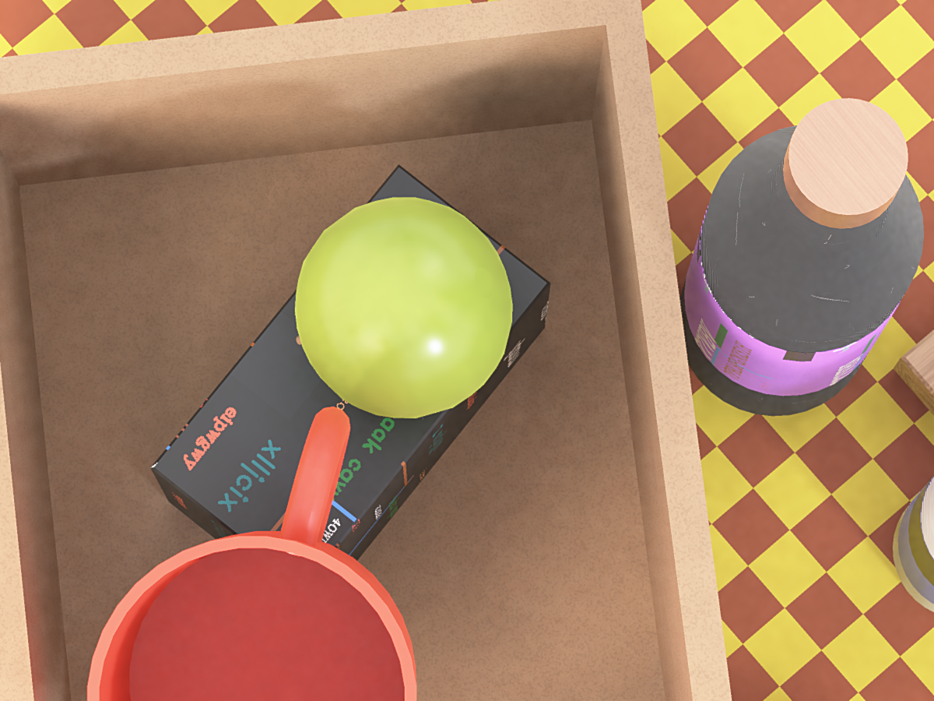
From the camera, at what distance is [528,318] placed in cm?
114.8

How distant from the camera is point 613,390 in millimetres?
1207

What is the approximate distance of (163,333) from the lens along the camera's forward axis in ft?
3.967

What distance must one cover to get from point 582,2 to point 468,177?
0.124 meters

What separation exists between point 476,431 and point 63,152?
15.2 centimetres

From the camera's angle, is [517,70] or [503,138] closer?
[517,70]

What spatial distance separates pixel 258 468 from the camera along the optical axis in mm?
1126

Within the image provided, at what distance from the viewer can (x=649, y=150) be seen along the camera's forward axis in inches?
43.29

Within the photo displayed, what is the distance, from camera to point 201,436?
1128 millimetres

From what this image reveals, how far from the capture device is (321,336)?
1.083m

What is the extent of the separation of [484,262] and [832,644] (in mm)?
189

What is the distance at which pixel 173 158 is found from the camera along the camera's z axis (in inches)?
47.45

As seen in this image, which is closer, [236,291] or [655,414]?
[655,414]

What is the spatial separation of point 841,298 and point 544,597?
183 millimetres

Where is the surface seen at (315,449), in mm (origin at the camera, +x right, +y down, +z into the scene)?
(-40, 26, 1028)

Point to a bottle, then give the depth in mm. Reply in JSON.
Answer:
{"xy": [802, 259], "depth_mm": 1039}

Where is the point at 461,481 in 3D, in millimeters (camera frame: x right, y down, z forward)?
(-2, 40, 1202)
